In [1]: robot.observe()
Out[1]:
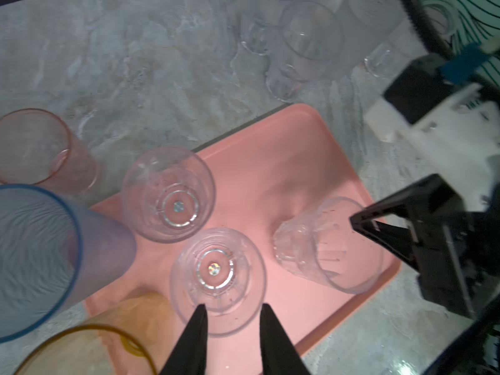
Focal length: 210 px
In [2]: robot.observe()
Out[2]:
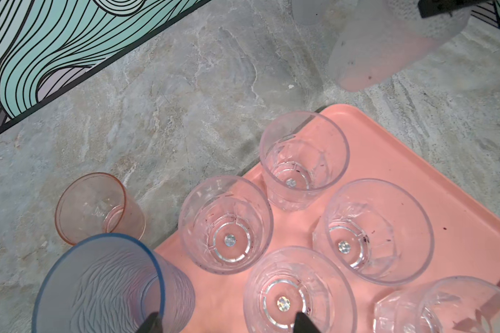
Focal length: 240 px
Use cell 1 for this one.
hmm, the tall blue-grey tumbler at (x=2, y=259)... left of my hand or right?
Left
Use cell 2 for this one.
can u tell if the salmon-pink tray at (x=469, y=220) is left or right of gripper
Right
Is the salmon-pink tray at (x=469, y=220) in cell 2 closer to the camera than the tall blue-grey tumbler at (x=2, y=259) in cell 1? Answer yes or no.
No
